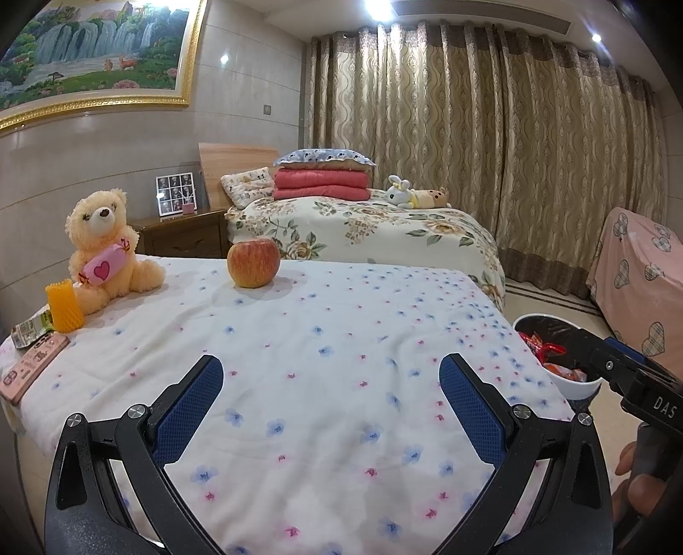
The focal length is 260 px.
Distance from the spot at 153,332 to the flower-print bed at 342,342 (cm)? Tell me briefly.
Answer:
Best guess: 24.6 cm.
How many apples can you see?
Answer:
There is one apple.
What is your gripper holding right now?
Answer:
Nothing, it's open and empty.
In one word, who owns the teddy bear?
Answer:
Unknown; I can't tell from the photo.
